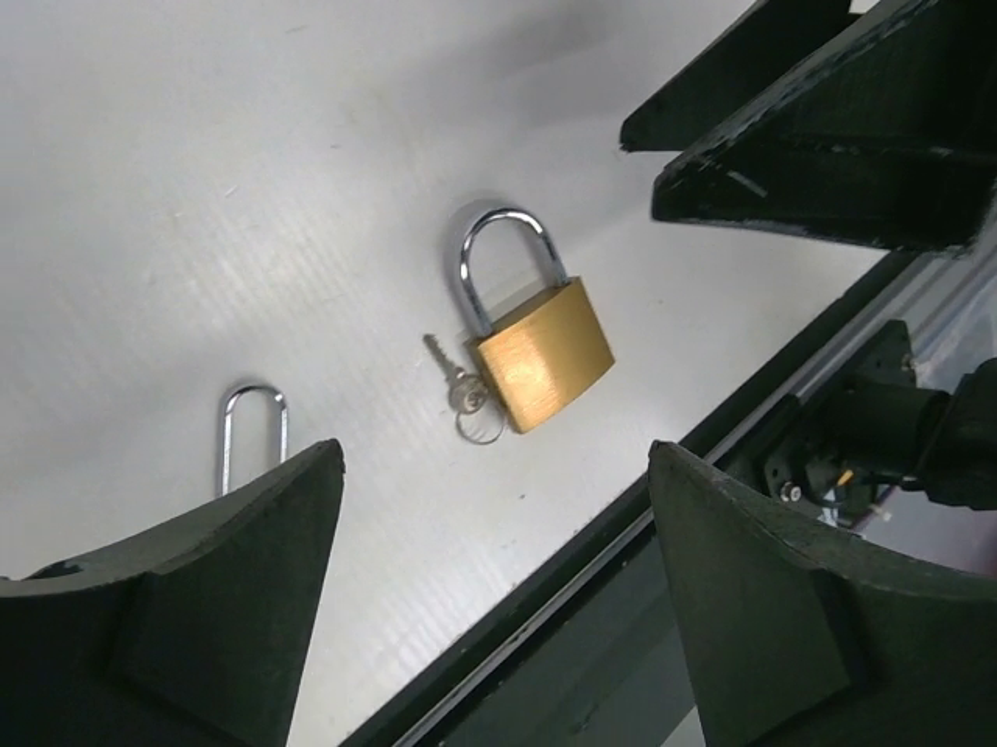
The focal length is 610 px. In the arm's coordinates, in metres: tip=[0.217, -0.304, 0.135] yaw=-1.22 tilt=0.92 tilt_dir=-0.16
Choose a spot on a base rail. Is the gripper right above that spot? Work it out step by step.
Base rail: pixel (623, 531)
Where the gripper would land: (337, 395)
Offset right in the image ~ 0.168 m
Offset up in the image ~ -0.094 m
Image right, in the arm's axes = (cos(yaw), sin(yaw)) = (cos(-1.22), sin(-1.22)) = (0.344, -0.939)
Image up, in the arm's axes = (-sin(yaw), cos(yaw)) = (0.939, 0.344)
Move = offset right * image right + offset up * image up = 0.168 * (0.344, -0.939) + (-0.094) * (0.939, 0.344) = (-0.030, -0.190) m
Target = tip + move = (0.217, -0.304) + (-0.030, -0.190) = (0.187, -0.494) m
Length of the move = sqrt((-0.030)**2 + (-0.190)**2) = 0.192 m
Lined up (within 0.02 m)? 0.192 >= 0.02, so no
